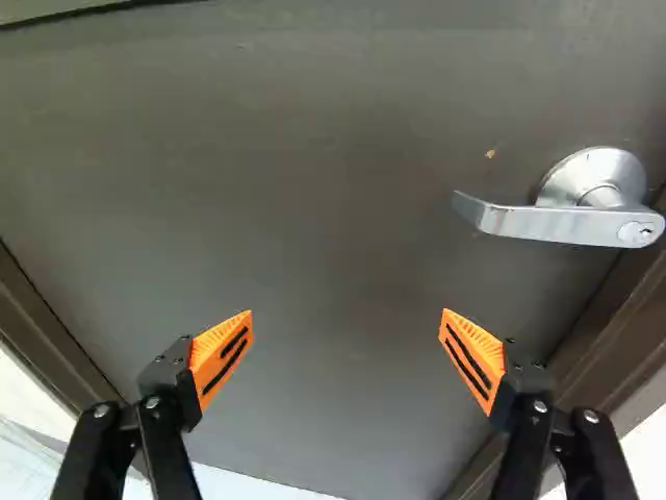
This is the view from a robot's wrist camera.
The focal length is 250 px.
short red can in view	no
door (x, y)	(343, 241)
